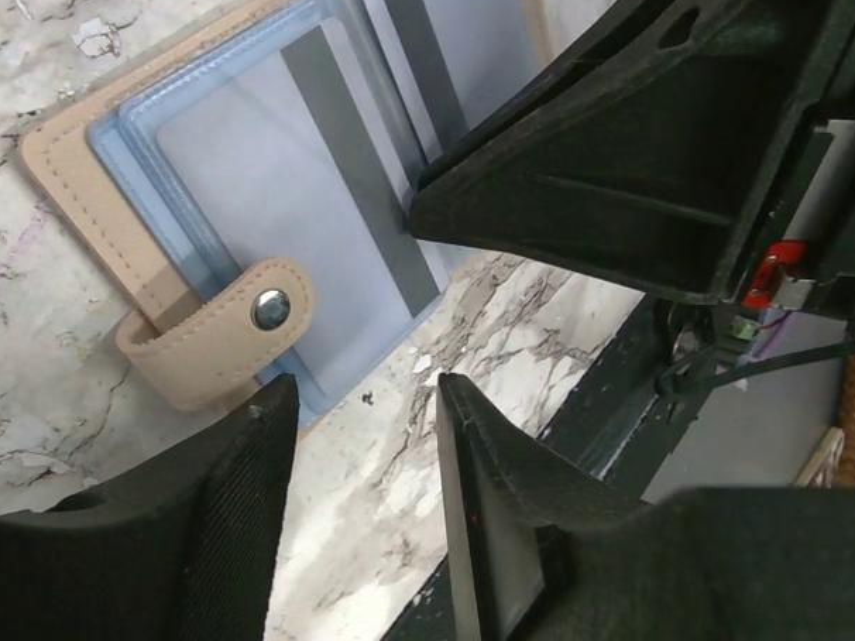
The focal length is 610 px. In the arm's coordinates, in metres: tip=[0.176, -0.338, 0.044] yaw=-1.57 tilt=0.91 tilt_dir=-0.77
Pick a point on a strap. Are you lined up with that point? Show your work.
Strap: pixel (198, 359)
Where the gripper would land if lowered vertically: (310, 361)
Error right in the image ≈ -0.037 m
Error up in the image ≈ 0.013 m
Image right, in the arm's axes = (cos(yaw), sin(yaw)) = (cos(-1.57), sin(-1.57)) = (0.001, -1.000)
Image up, in the arm's axes = (-sin(yaw), cos(yaw)) = (1.000, 0.001)
Move = error right · image right + error up · image up = -0.037 · (0.001, -1.000) + 0.013 · (1.000, 0.001) = (0.013, 0.037) m
Target = tip + move = (0.176, -0.338) + (0.013, 0.037) = (0.189, -0.301) m
Length of the move = √(0.013² + 0.037²) = 0.039 m
Lined up (within 0.02 m)? 0.039 ≥ 0.02, so no
